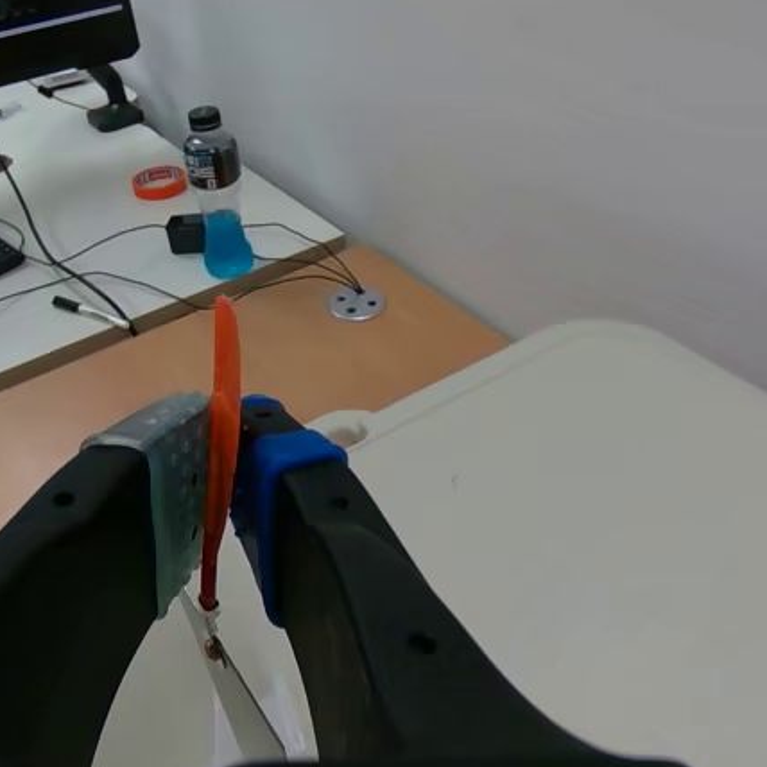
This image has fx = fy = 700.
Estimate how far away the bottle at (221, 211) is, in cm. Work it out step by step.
True size ~ 23.0 cm
Endpoints: (201, 106), (234, 277)
Apparent size = sqrt((234 - 201)**2 + (277 - 106)**2) = 174 px
Distance from the camera = focal length * true size / apparent size = 700 * 23.0 / 174 = 92.5 cm
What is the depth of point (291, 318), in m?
0.925
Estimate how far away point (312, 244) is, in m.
1.028
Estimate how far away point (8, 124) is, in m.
1.503
